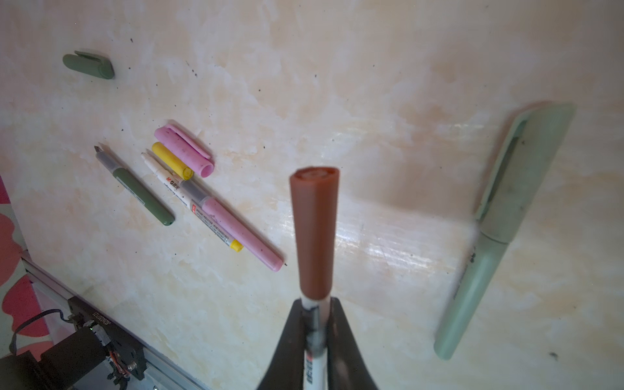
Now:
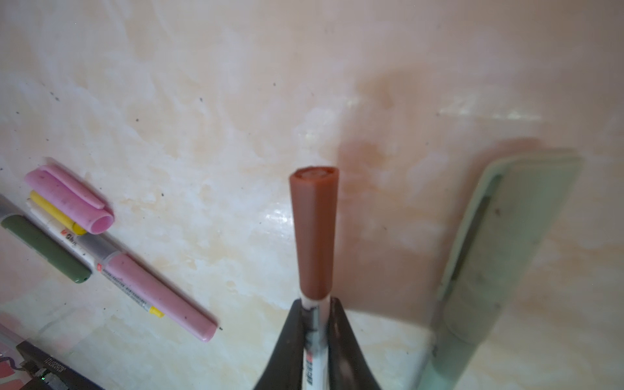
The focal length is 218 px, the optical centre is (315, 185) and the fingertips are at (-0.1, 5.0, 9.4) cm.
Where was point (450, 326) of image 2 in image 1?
[486, 233]
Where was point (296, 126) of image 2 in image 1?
[384, 94]
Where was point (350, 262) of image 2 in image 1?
[411, 195]
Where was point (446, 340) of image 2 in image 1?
[483, 244]
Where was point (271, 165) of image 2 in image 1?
[359, 122]
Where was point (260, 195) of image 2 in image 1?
[346, 145]
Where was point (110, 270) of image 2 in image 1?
[205, 209]
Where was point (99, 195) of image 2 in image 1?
[207, 149]
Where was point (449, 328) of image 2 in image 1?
[486, 234]
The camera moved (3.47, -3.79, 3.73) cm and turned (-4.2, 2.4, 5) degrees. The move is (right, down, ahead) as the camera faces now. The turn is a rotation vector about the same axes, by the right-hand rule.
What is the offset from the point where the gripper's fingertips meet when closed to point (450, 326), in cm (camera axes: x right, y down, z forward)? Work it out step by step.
Match in image 1: (486, 233)
Lens distortion: small
Without the rotation = (486, 233) rotated by (4.2, -2.4, -5) degrees = (473, 201)
Parallax in y = 201 - 326 = -125 px
Pixels from centre = 201 - 185 = 16 px
Depth = (focal length · move down - pixels from centre · move ahead) / parallax = (218 · (-3.79) - 16 · 3.73) / (-125) = (-826.22 - 59.68) / (-125) = -885.9 / (-125) = 7.1 cm
Right of the camera ≈ 4.4 cm
Down from the camera ≈ 4.3 cm
Offset = (right, down, depth) - fingertips = (4.4, 4.3, 7.1) - (-0.1, 5.0, 9.4) = (4.5, -0.7, -2.3) cm
Between the fingers? maybe
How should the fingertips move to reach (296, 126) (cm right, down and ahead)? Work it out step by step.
Match in image 1: (384, 94)
Lens distortion: small
Without the rotation = (384, 94) rotated by (4.2, -2.4, -5) degrees = (367, 70)
Parallax in x = 367 - 296 = 71 px
Pixels from centre = 367 - 315 = 52 px
Depth = (focal length · move right - pixels from centre · move ahead) / parallax = (218 · 3.47 - 52 · 3.73) / 71 = (756.46 - 193.96) / 71 = 562.5 / 71 = 7.9 cm
Right of the camera = (x - centre x) · depth / focal length = (296 - 315) · 7.9 / 218 = -0.7 cm
Down from the camera = (y - centre y) · depth / focal length = (126 - 185) · 7.9 / 218 = -2.1 cm
Offset = (right, down, depth) - fingertips = (-0.7, -2.1, 7.9) - (-0.1, 5.0, 9.4) = (-0.6, -7.1, -1.5) cm
Between the fingers? no
